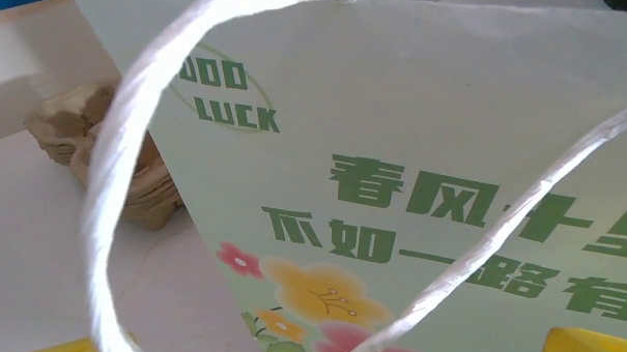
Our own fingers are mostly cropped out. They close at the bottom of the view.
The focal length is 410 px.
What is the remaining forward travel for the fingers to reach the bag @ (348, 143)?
1.2 in.
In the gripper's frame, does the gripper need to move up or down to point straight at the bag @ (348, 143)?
Up.
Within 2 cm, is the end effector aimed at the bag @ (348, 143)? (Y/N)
N.
